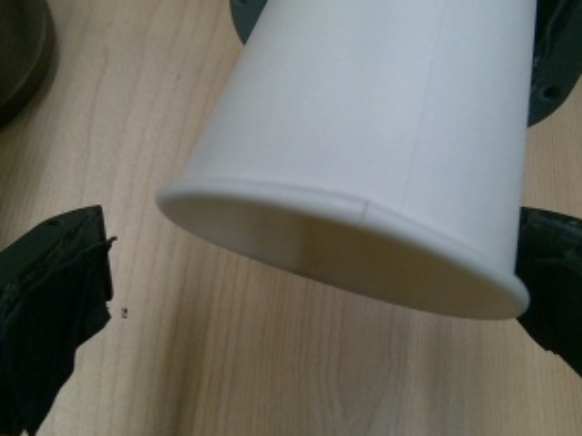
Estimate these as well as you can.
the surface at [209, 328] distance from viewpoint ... 6.2 in
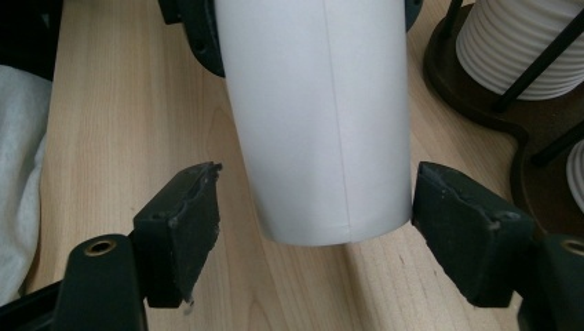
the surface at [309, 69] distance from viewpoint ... 2.7 in
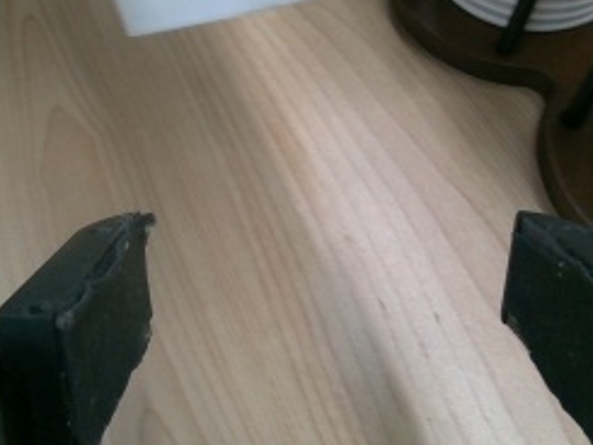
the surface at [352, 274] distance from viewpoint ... 6.9 in
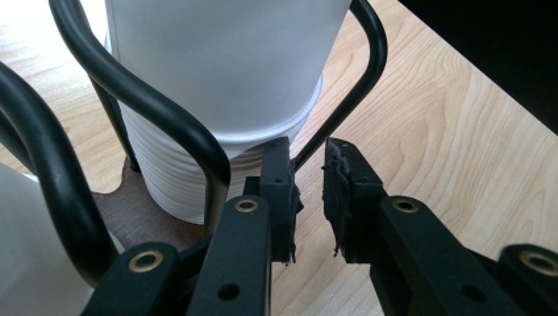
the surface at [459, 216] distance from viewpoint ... 9.4 in
